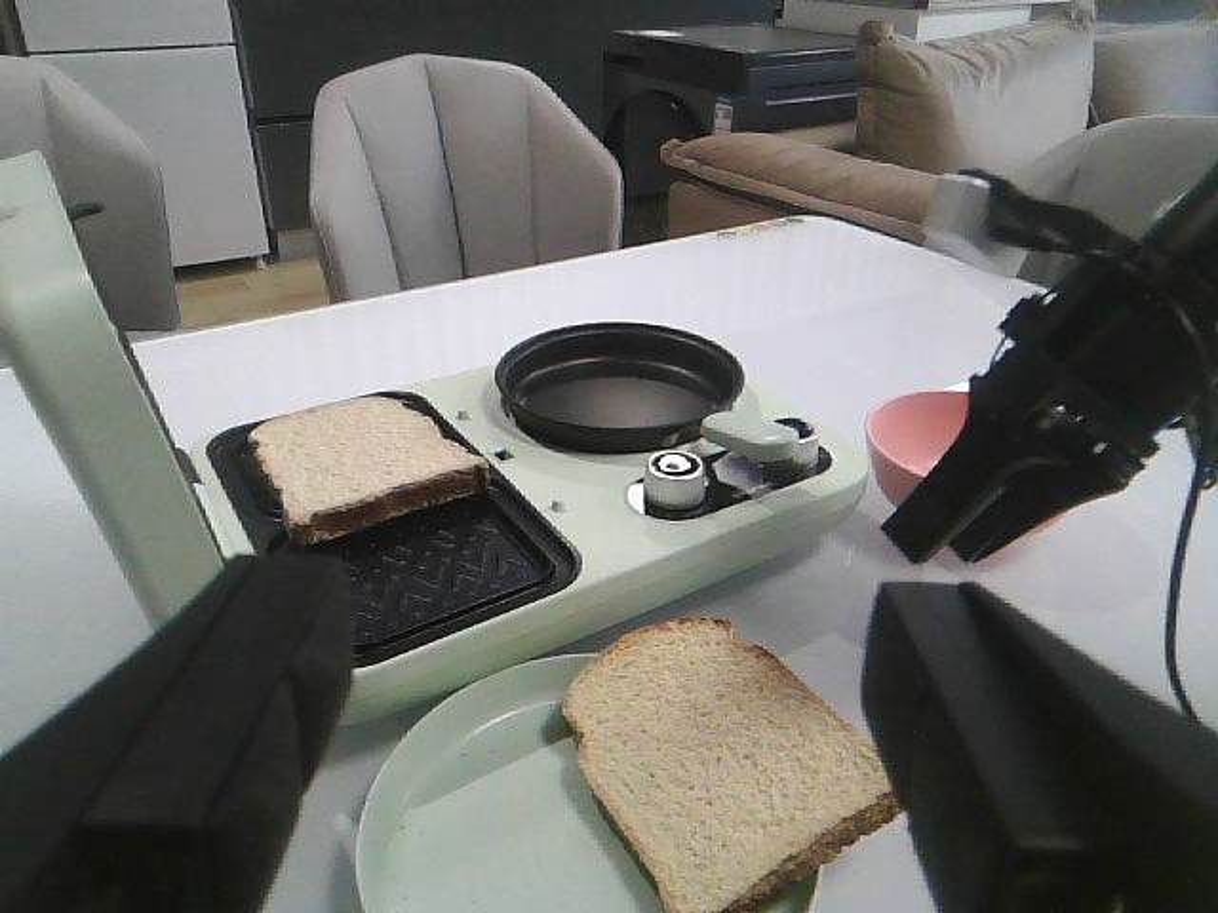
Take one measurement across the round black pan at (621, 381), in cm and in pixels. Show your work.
Physical size ≈ 16.1 cm
Edge pixels: (495, 388), (743, 388)
Apparent size = 743 − 495 = 248 px
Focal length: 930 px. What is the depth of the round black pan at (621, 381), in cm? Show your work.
Distance = focal length × physical size ÷ apparent size = 930 × 16.1 ÷ 248 = 60.4 cm
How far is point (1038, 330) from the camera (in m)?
0.361
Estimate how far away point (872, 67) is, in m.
1.879
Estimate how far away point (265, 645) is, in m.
0.088
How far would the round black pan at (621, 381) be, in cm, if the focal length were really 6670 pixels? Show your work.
Distance = focal length × physical size ÷ apparent size = 6670 × 16.1 ÷ 248 = 433.0 cm
